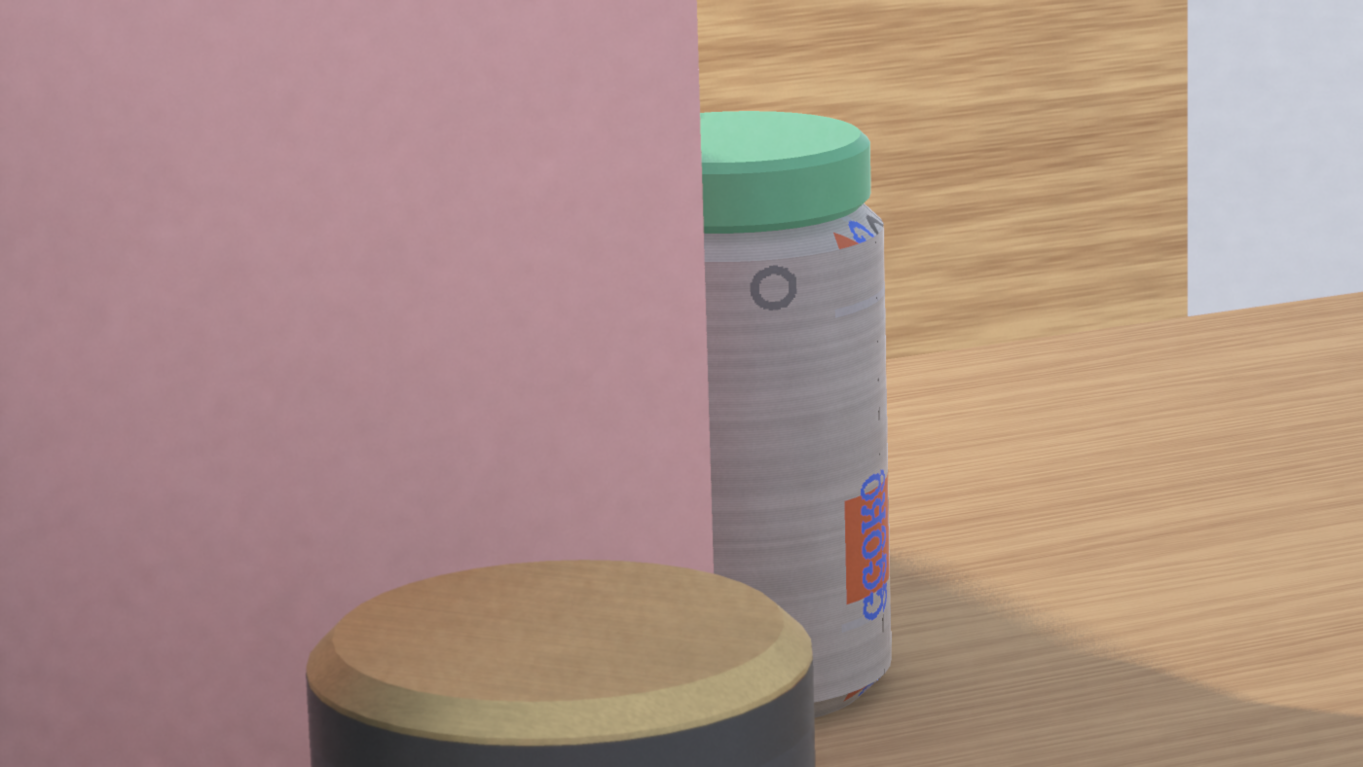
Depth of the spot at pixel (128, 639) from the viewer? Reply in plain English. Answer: The picture puts the spot at pixel (128, 639) at a depth of 68 cm.
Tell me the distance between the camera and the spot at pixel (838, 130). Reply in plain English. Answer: The spot at pixel (838, 130) appears at a camera distance of 89 cm.
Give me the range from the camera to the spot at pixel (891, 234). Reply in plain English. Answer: In this image, the depth of the spot at pixel (891, 234) is roughly 150 cm.
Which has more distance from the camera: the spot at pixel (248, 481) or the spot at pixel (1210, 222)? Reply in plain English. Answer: Given the spot at pixel (1210, 222) and the spot at pixel (248, 481), the farther one from the lens is the spot at pixel (1210, 222).
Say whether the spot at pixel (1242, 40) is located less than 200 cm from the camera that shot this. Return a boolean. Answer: False
